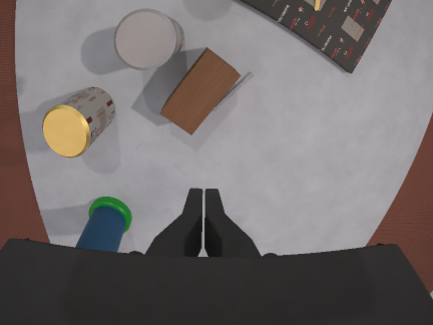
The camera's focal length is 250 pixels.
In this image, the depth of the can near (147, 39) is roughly 223 mm.
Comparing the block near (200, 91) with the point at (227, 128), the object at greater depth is the point at (227, 128).
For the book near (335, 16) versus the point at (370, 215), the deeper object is the point at (370, 215).
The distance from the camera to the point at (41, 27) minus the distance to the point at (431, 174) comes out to -1336 mm.
